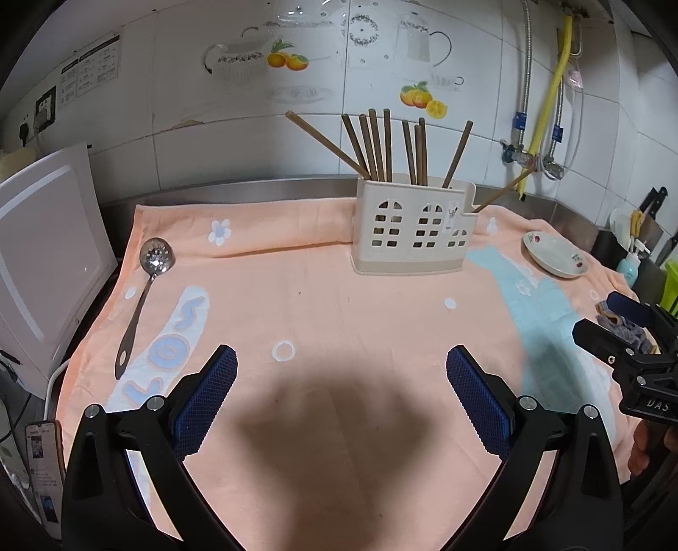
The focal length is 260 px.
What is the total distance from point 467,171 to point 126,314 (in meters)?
0.664

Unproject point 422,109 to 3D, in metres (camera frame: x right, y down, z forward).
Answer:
(0.146, -0.296, 0.385)

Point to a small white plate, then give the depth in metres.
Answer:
[555,254], 0.475 metres

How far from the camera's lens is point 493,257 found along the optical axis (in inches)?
18.36

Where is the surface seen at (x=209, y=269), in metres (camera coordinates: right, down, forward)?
(-0.207, -0.008, 0.376)

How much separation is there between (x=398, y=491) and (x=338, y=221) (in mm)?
387

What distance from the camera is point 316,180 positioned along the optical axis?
407 mm

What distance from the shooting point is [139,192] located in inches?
14.05

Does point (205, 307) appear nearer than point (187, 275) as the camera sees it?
Yes

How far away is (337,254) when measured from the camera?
0.432 metres

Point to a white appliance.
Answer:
(47, 254)

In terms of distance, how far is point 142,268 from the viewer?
1.152ft

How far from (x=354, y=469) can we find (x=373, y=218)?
0.291m

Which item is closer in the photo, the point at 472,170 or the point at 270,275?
the point at 270,275

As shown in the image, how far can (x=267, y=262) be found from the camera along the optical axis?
1.306ft

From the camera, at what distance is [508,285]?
390 millimetres

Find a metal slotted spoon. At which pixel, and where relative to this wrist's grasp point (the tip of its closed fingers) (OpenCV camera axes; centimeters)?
(144, 297), offset (-29.3, 0.0, 17.8)

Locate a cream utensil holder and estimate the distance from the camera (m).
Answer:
[413, 227], 0.350 m

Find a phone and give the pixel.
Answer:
(43, 479)

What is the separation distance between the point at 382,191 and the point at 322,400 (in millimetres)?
250

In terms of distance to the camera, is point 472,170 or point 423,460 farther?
point 472,170

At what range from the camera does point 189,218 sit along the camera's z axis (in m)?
0.380
